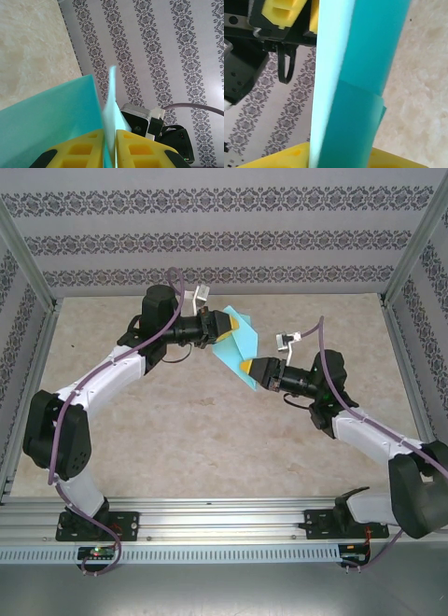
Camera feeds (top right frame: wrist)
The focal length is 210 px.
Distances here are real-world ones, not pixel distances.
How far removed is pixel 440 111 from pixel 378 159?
355mm

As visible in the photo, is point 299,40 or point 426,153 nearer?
point 299,40

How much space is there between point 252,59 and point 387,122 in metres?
0.39

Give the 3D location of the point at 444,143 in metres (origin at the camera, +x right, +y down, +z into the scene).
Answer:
(0.180, 0.098, 0.347)

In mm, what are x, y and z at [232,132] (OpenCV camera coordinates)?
(-356, 169, 702)

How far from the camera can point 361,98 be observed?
1.95 inches

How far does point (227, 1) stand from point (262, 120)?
642 millimetres

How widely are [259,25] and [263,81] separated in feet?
2.08

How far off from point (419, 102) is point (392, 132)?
0.10 metres

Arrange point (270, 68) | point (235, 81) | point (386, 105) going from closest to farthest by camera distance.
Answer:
point (235, 81) → point (386, 105) → point (270, 68)

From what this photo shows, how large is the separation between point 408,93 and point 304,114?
39.6 centimetres

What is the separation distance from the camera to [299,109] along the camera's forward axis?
2.441 ft

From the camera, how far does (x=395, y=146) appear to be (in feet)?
1.50

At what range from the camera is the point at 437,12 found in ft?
1.68

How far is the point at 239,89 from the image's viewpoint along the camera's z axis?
0.793 ft

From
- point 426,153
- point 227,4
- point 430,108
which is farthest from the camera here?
point 430,108

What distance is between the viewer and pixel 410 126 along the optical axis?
437mm

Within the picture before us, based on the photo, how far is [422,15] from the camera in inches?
22.49

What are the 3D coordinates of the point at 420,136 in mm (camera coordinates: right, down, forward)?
(162, 102, 401)

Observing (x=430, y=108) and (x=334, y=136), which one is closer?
(x=334, y=136)

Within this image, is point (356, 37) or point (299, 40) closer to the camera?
point (356, 37)

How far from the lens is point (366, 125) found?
5.1cm

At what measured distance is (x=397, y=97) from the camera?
524mm
